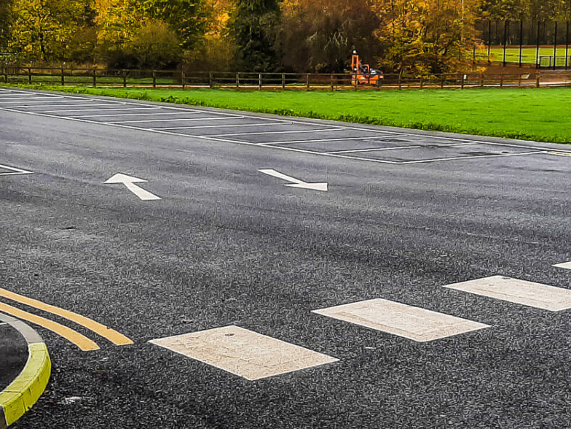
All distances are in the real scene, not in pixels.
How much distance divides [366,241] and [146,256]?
7.98 feet

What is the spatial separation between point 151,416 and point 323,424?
1012mm

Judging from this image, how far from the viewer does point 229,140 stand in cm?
2491

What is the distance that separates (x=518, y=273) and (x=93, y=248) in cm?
470

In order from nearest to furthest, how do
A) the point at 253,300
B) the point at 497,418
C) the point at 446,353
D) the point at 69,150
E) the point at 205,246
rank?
1. the point at 497,418
2. the point at 446,353
3. the point at 253,300
4. the point at 205,246
5. the point at 69,150

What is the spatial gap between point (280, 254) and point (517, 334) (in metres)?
3.76

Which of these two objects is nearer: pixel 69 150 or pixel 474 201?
pixel 474 201

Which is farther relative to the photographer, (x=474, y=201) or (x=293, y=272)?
(x=474, y=201)

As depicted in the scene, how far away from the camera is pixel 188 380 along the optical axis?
6276mm

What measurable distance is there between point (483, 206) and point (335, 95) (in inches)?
1493

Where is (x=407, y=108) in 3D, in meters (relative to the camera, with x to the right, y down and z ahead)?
(4.91, -4.28, 37.99)

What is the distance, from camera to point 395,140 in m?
24.8

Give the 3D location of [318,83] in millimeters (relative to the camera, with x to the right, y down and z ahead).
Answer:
(2174, -8517, 61940)

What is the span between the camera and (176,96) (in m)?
44.9

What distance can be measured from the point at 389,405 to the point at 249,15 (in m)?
63.3

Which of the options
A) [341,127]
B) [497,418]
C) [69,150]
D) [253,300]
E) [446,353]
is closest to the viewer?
[497,418]

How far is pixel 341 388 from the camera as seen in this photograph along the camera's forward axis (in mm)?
5962

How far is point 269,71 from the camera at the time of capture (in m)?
66.6

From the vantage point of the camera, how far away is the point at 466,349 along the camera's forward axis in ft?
21.8

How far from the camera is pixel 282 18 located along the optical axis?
66143 millimetres

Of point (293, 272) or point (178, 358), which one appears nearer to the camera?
point (178, 358)

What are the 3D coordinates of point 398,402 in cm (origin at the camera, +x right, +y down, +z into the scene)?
(68, 112, 568)

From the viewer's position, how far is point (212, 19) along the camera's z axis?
255 ft
